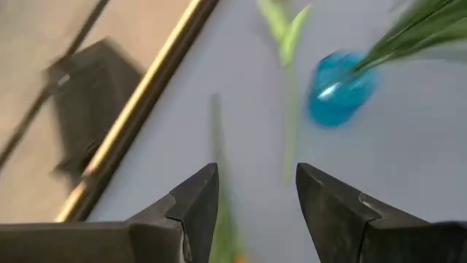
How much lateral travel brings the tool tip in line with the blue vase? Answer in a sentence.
That's 9.3 centimeters right.
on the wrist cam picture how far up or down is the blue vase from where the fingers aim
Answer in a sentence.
Jog 1.9 centimeters up.
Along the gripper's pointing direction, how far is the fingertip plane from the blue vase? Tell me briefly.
About 13.6 centimeters, forward only.
